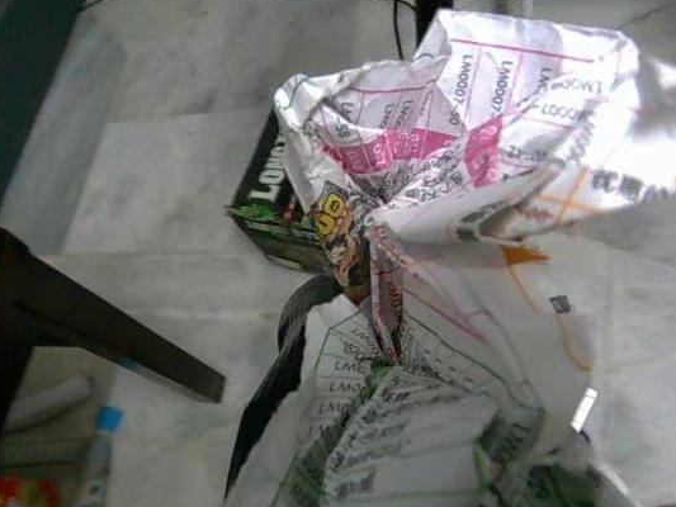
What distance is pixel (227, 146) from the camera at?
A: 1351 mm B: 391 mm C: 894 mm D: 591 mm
C: 894 mm
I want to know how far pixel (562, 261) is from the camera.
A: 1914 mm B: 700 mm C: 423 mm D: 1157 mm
B: 700 mm
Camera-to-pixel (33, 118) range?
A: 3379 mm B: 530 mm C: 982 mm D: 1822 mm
C: 982 mm
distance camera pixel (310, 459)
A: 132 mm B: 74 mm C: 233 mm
B: 74 mm
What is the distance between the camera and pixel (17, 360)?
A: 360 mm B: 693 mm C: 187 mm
A: 360 mm
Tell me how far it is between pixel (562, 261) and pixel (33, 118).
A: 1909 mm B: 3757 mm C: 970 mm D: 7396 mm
C: 970 mm
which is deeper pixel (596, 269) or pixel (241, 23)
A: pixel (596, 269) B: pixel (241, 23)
B: pixel (241, 23)
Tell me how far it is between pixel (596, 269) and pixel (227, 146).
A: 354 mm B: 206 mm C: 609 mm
C: 609 mm
